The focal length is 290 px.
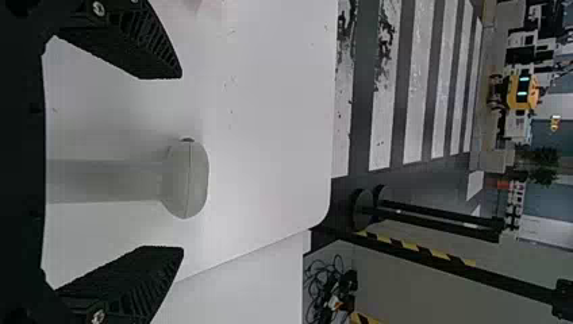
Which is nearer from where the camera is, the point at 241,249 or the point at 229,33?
the point at 229,33

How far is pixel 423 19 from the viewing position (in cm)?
285.9

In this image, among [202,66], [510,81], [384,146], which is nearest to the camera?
[202,66]

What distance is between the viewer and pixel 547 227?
1047.1 cm

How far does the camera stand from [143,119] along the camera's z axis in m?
0.27

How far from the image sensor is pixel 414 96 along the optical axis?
9.492 ft

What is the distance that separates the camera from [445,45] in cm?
348.5

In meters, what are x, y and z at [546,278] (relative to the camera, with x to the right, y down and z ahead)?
(1.460, 0.676, 1.665)

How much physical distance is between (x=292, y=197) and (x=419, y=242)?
1930 mm

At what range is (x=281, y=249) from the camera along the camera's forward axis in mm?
489

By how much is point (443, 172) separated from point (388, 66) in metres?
2.37

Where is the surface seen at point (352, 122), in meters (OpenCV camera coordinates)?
(0.422, -0.268, 2.037)

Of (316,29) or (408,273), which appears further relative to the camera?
(408,273)

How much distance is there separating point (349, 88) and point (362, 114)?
0.870 ft

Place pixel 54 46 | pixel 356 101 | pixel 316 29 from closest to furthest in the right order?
pixel 54 46 → pixel 316 29 → pixel 356 101

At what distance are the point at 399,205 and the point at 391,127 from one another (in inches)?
26.68

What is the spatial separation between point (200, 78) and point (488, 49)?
263.69 inches

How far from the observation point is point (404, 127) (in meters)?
2.79

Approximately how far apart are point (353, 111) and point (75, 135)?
1929 millimetres

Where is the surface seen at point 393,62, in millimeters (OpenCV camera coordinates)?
(859, -821, 2444)

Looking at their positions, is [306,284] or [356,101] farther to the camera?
[356,101]

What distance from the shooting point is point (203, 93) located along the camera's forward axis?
30.9 cm

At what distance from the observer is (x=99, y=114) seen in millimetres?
239
